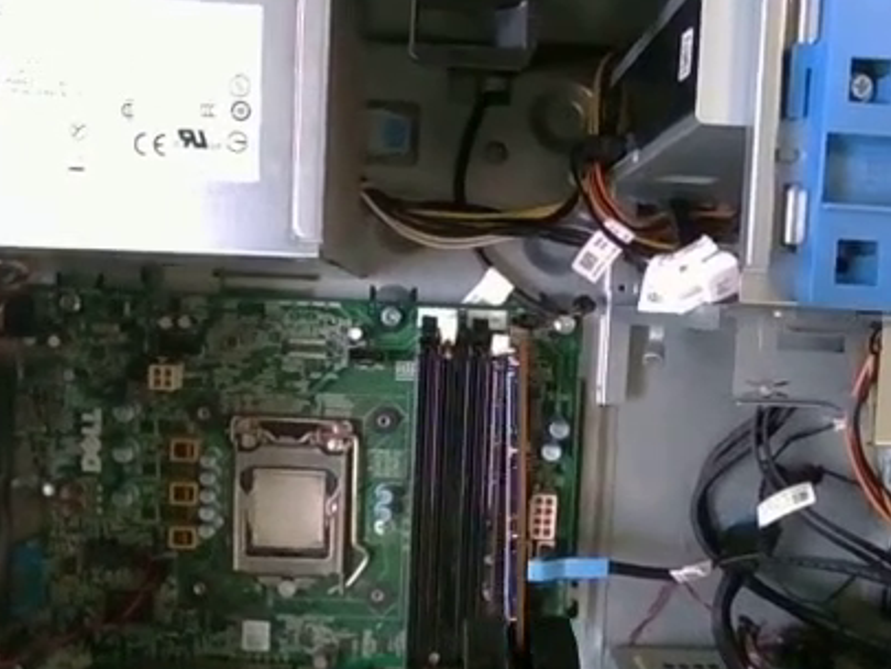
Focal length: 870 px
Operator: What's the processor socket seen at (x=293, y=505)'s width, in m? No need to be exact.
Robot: 0.05 m
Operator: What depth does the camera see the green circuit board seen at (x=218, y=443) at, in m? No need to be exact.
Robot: 0.36 m
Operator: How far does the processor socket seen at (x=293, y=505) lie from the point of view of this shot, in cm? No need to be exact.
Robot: 36 cm
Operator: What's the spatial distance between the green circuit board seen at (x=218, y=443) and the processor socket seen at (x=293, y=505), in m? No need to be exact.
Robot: 0.04 m
